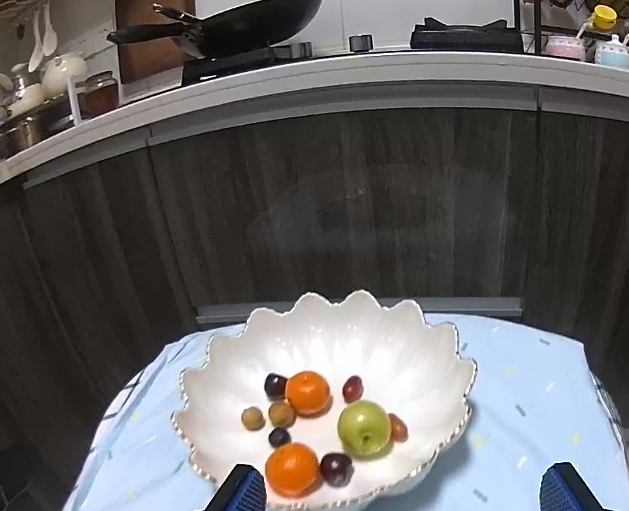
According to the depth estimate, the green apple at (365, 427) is 34 centimetres from the camera.
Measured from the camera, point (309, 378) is 42 centimetres away.
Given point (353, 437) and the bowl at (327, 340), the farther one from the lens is the bowl at (327, 340).
